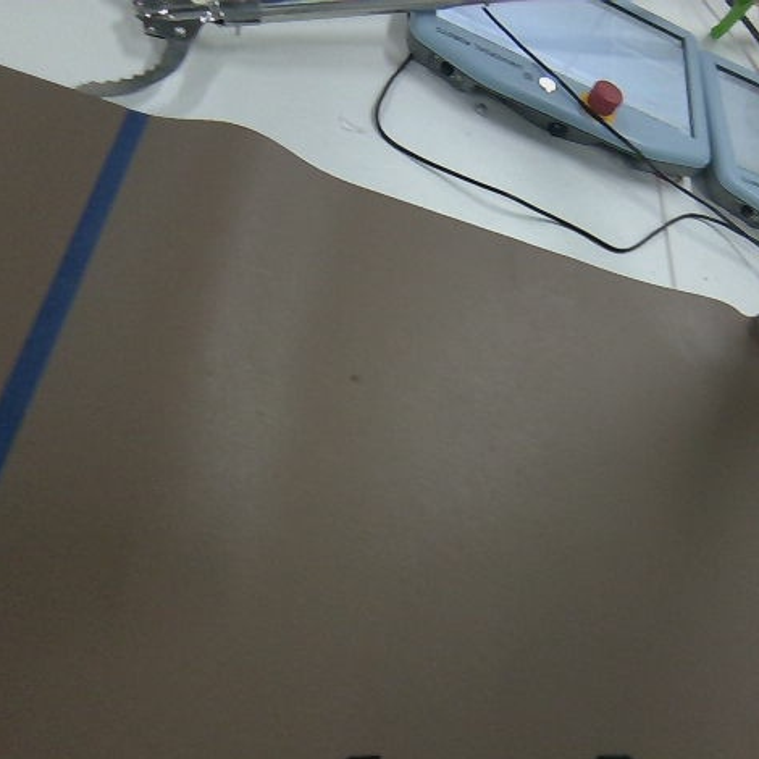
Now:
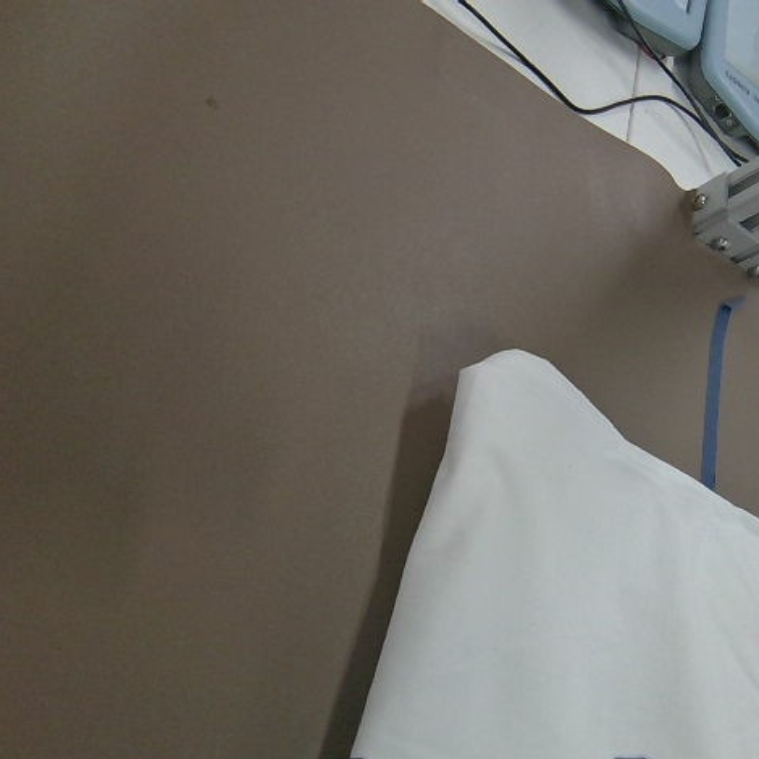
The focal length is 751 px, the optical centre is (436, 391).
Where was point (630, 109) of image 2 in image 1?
[665, 234]
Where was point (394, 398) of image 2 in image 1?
[564, 591]
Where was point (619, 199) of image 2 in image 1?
[696, 345]
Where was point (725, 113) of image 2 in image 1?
[751, 212]
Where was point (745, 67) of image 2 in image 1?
[756, 166]
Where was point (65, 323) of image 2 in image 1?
[298, 606]
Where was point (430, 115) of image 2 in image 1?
[521, 326]
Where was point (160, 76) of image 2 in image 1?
[313, 369]
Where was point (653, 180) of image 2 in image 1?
[720, 317]
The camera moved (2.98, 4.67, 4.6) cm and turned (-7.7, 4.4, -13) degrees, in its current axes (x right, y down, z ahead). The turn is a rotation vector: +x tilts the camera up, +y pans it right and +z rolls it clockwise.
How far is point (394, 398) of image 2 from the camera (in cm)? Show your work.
Same point in image 1: (564, 591)
Lens distortion: small
Without the rotation = (564, 591) rotated by (7.7, -4.4, 13) degrees = (468, 502)
Parallax in y = 502 − 398 = 104 px
Pixels from centre = 502 − 391 = 111 px
Depth = (focal length × move down − pixels from centre × move ahead) ÷ parallax = (751 × 4.67 − 111 × 4.6) ÷ 104 = (3507.17 − 510.6) ÷ 104 = 2996.57 ÷ 104 = 28.8 cm
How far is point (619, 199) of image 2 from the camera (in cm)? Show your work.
Same point in image 1: (696, 345)
Lens distortion: small
Without the rotation = (696, 345) rotated by (7.7, -4.4, 13) degrees = (651, 298)
Parallax in y = 298 − 199 = 99 px
Pixels from centre = 298 − 391 = -93 px
Depth = (focal length × move down − pixels from centre × move ahead) ÷ parallax = (751 × 4.67 − (-93) × 4.6) ÷ 99 = (3507.17 − (-427.8)) ÷ 99 = 3934.97 ÷ 99 = 39.7 cm
